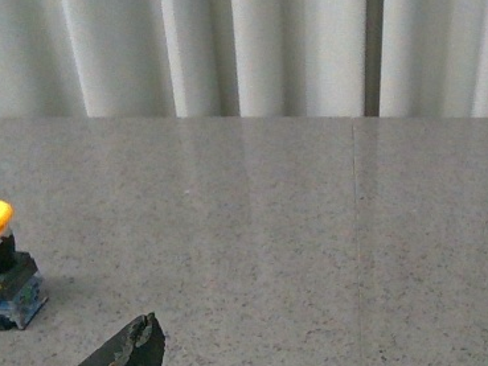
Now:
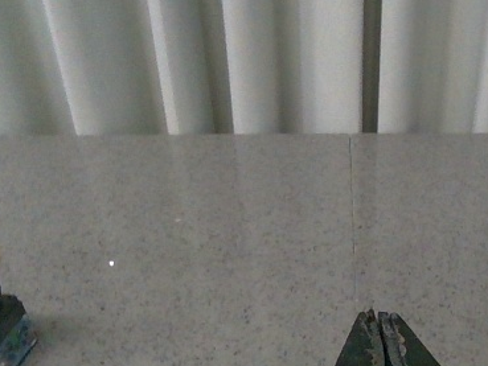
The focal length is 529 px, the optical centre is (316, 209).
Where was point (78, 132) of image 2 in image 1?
[90, 114]
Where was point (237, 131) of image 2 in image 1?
[243, 114]
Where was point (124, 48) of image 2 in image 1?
[136, 34]
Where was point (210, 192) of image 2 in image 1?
[218, 167]
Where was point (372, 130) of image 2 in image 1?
[374, 114]
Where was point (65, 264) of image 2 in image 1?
[81, 229]
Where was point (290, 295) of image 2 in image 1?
[295, 256]
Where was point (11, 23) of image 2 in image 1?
[27, 9]
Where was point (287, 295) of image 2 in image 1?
[292, 256]
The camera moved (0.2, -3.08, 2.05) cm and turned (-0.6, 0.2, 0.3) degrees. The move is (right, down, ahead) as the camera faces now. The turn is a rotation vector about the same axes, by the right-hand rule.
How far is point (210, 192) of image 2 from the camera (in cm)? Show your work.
Same point in image 1: (218, 167)
Lens distortion: small
Corrected for the turn = (218, 167) rotated by (0.6, -0.2, -0.3) degrees = (216, 162)
Parallax in y = 162 − 192 = -30 px
Pixels from centre = 162 − 209 = -47 px
Depth = (focal length × move down − pixels from centre × move ahead) ÷ parallax = (529 × (-3.08) − (-47) × 2.05) ÷ (-30) = (-1629.32 − (-96.35)) ÷ (-30) = -1532.97 ÷ (-30) = 51.1 cm
